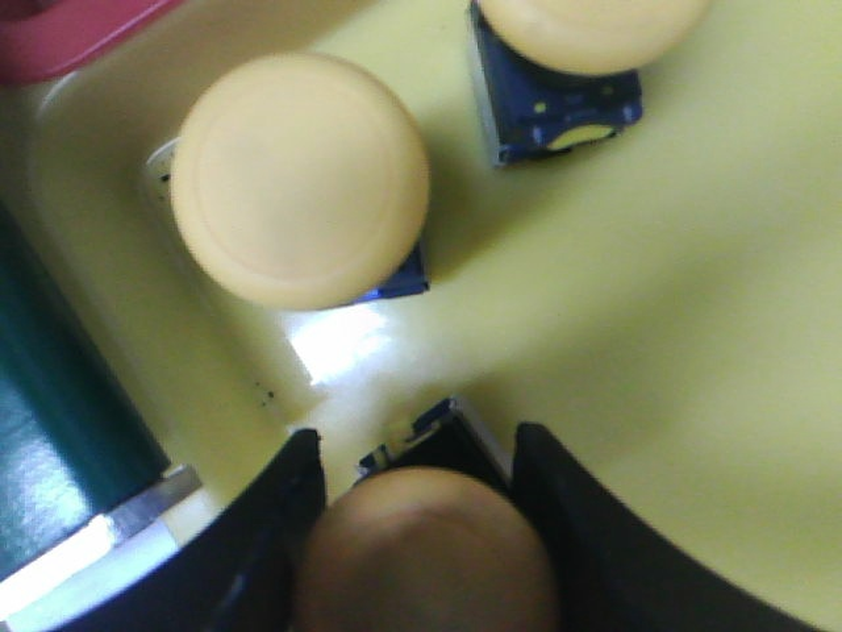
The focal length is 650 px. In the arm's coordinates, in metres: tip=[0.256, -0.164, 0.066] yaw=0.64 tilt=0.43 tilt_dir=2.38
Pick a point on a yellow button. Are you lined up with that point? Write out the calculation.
Yellow button: at (424, 552)
Where the gripper would land: (433, 479)
Offset right in the picture ≈ 0.001 m
Offset up in the picture ≈ -0.002 m
Picture right, in the arm's axes = (cos(yaw), sin(yaw)) = (cos(0.64), sin(0.64)) = (0.802, 0.597)
Picture up, in the arm's axes = (-sin(yaw), cos(yaw)) = (-0.597, 0.802)
Move = offset right × picture right + offset up × picture up = 0.001 × (0.802, 0.597) + (-0.002) × (-0.597, 0.802) = (0.002, -0.001) m
Goal = tip + move = (0.256, -0.164) + (0.002, -0.001) = (0.258, -0.165) m
Distance to move = √(0.002² + (-0.001)²) = 0.002 m
Lined up (within 0.02 m)? 0.002 < 0.02, so yes
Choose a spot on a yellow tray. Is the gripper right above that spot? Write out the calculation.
Yellow tray: at (684, 331)
Where the gripper would land: (433, 479)
Offset right in the picture ≈ 0.061 m
Offset up in the picture ≈ 0.025 m
Picture right, in the arm's axes = (cos(yaw), sin(yaw)) = (cos(0.64), sin(0.64)) = (0.802, 0.597)
Picture up, in the arm's axes = (-sin(yaw), cos(yaw)) = (-0.597, 0.802)
Move = offset right × picture right + offset up × picture up = 0.061 × (0.802, 0.597) + 0.025 × (-0.597, 0.802) = (0.034, 0.056) m
Goal = tip + move = (0.256, -0.164) + (0.034, 0.056) = (0.290, -0.108) m
Distance to move = √(0.034² + 0.056²) = 0.066 m
Lined up (within 0.02 m)? 0.066 ≥ 0.02, so no
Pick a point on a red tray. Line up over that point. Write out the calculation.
Red tray: at (65, 28)
Where the gripper would land: (433, 479)
Offset right in the picture ≈ -0.081 m
Offset up in the picture ≈ 0.096 m
Picture right, in the arm's axes = (cos(yaw), sin(yaw)) = (cos(0.64), sin(0.64)) = (0.802, 0.597)
Picture up, in the arm's axes = (-sin(yaw), cos(yaw)) = (-0.597, 0.802)
Move = offset right × picture right + offset up × picture up = -0.081 × (0.802, 0.597) + 0.096 × (-0.597, 0.802) = (-0.122, 0.029) m
Goal = tip + move = (0.256, -0.164) + (-0.122, 0.029) = (0.134, -0.135) m
Distance to move = √((-0.122)² + 0.029²) = 0.125 m
Lined up to begin with (within 0.02 m)? 0.125 ≥ 0.02, so no
